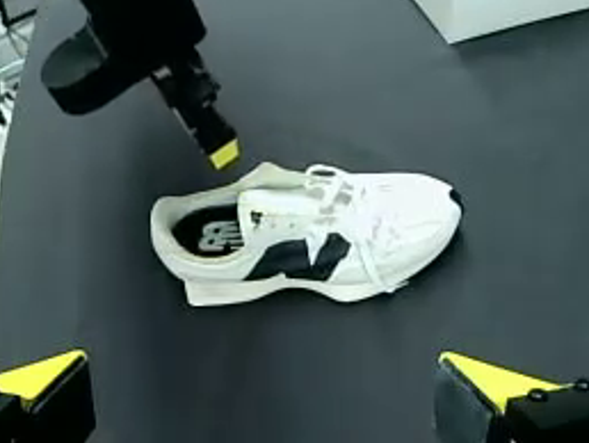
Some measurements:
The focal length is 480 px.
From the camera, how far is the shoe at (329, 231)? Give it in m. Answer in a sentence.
The camera is separated from the shoe at (329, 231) by 0.41 meters.
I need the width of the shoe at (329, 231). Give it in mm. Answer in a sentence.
The shoe at (329, 231) is approximately 108 millimeters in width.
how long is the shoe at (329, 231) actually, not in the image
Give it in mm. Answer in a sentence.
In real life, the shoe at (329, 231) is about 278 millimeters long.
